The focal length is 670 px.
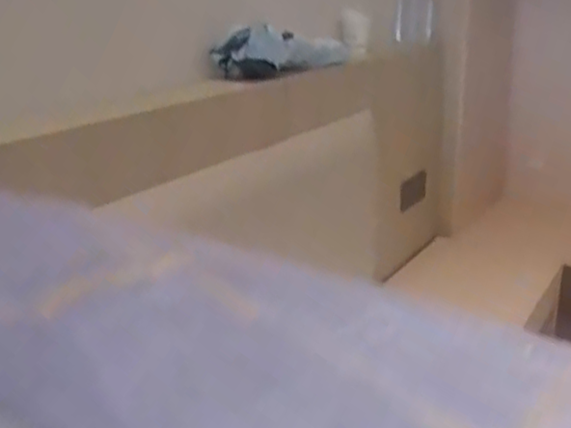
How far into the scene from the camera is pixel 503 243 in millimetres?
2049

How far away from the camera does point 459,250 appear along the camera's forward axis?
2.043 metres

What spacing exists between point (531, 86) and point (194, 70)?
1217mm

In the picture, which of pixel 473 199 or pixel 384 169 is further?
pixel 473 199

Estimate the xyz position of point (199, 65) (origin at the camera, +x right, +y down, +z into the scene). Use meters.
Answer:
(-0.160, -0.276, 1.258)

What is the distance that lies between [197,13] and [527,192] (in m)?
1.287

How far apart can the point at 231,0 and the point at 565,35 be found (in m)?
1.188

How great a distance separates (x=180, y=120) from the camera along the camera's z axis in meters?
1.267

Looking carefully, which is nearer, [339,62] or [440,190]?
[339,62]

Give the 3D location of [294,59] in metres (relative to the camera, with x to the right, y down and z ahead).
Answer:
(0.018, -0.292, 1.270)

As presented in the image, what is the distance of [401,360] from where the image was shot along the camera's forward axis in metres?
0.260

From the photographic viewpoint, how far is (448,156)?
1949 mm

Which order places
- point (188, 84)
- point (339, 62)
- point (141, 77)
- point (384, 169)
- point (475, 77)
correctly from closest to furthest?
point (141, 77) < point (188, 84) < point (339, 62) < point (384, 169) < point (475, 77)

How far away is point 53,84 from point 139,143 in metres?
0.302

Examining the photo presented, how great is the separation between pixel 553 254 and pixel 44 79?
5.411ft

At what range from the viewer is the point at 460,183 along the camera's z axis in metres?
2.014

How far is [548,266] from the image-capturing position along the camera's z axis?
6.627 ft

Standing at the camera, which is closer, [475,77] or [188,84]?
[188,84]

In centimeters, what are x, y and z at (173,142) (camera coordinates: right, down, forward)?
(-20.9, -13.4, 126.7)

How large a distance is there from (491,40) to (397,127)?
1.649 feet

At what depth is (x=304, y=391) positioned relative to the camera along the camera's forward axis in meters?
0.226

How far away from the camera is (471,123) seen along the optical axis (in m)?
1.979

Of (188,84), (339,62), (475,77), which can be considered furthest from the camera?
(475,77)
